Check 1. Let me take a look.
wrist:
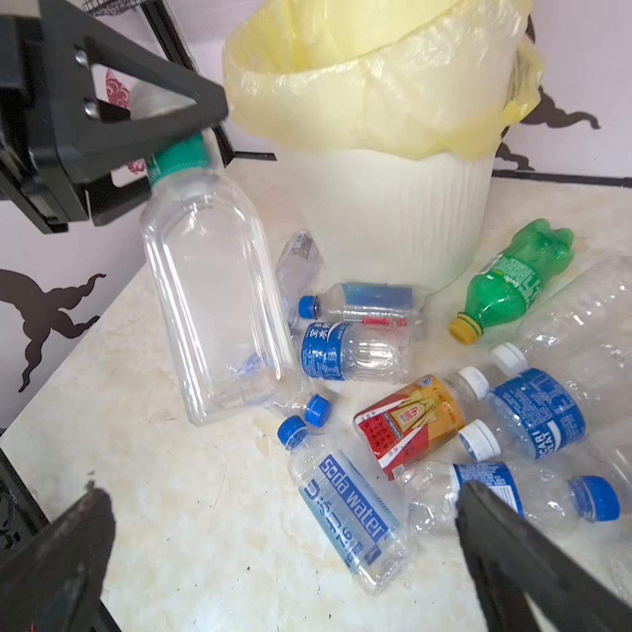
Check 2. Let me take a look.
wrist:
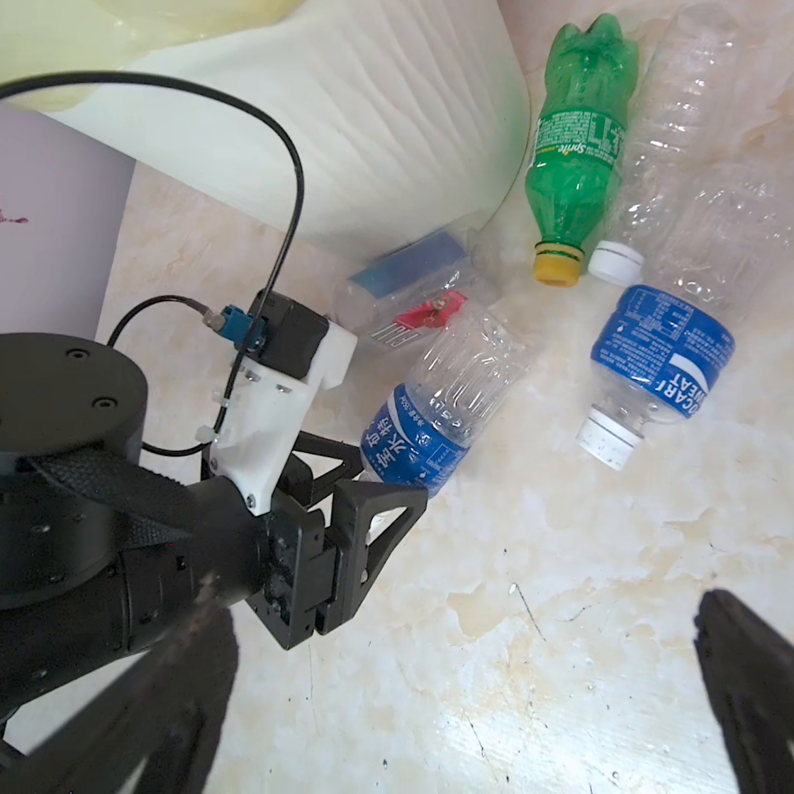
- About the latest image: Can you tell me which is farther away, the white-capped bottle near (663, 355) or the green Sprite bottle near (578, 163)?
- Looks like the green Sprite bottle.
